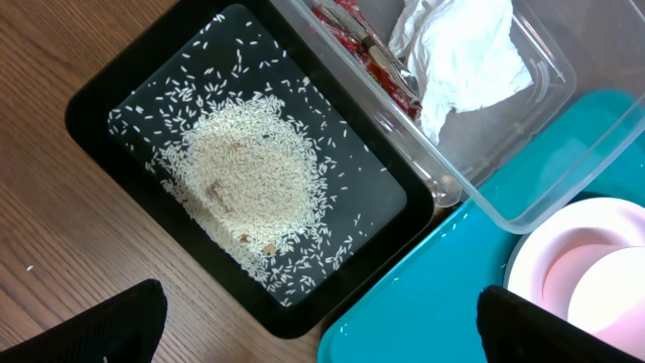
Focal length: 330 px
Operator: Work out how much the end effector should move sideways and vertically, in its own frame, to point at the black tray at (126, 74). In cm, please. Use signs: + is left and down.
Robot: 16.7, -3.4
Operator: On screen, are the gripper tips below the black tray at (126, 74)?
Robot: yes
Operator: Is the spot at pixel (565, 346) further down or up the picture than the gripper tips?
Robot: down
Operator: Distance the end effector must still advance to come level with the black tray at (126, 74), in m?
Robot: 0.215
